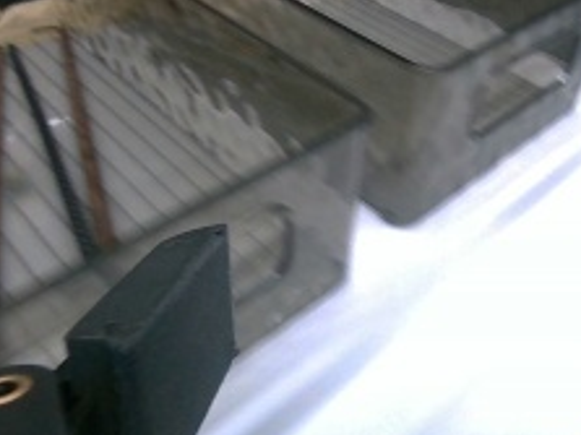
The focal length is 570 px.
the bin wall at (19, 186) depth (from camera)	25.8 centimeters
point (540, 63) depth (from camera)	23.8 centimeters
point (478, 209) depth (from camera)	24.6 centimeters
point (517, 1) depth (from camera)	30.8 centimeters
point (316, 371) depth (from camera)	19.2 centimeters
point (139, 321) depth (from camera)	7.2 centimeters
